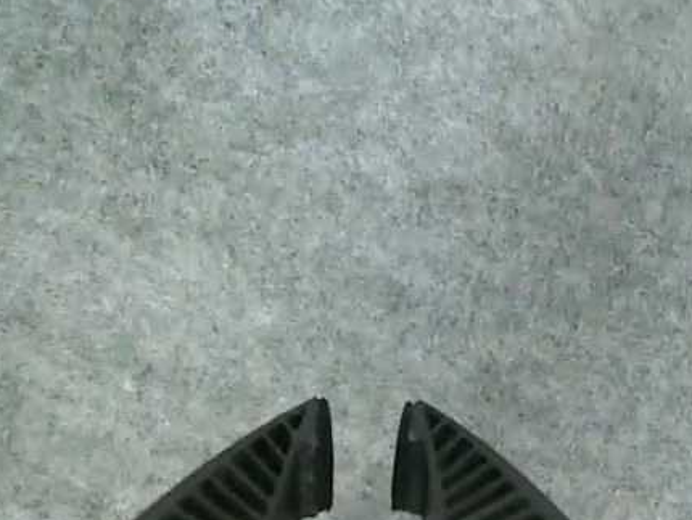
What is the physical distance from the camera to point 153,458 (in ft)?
0.834

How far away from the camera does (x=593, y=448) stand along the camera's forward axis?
0.279m

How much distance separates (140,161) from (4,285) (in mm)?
60

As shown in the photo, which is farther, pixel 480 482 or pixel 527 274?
pixel 527 274

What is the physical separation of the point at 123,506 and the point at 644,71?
9.71 inches

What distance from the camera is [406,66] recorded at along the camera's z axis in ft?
0.864

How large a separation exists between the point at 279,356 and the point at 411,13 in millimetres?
130

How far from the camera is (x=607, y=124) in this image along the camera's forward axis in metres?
0.276

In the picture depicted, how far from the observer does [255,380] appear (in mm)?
259

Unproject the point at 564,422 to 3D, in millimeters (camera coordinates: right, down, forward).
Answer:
(84, 63, 277)

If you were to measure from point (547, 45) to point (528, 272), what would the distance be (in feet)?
0.272

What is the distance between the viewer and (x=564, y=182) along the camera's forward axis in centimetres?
27.4

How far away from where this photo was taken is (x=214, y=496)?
10.4 cm

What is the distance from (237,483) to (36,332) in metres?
0.164

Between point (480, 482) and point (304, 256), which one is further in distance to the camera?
point (304, 256)

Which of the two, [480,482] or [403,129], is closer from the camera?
[480,482]

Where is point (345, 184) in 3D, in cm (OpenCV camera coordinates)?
(0.0, -2.7, 26.2)

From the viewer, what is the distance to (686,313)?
28.3 cm

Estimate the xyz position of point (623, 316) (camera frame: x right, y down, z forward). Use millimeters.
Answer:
(107, 22, 279)

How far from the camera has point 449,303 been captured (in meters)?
0.269

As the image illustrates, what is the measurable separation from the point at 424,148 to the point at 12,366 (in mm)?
159
